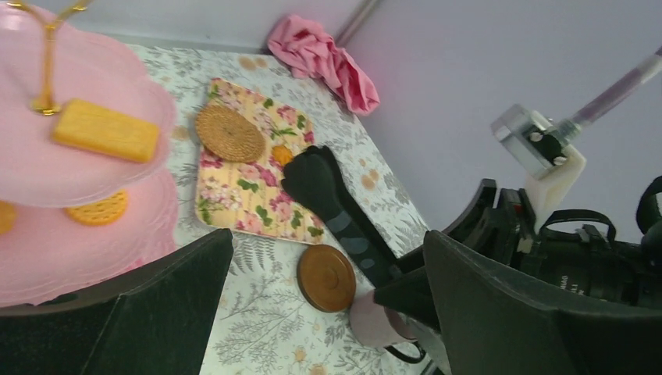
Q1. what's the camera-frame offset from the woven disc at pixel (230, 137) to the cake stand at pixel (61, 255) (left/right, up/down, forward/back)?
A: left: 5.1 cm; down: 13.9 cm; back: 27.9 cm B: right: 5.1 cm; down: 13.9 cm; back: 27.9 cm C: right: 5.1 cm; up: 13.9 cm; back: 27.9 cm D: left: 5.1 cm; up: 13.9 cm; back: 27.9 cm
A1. A

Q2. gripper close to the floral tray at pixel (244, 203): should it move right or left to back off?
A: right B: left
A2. A

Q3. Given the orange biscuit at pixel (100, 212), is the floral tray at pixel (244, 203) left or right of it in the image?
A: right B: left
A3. A

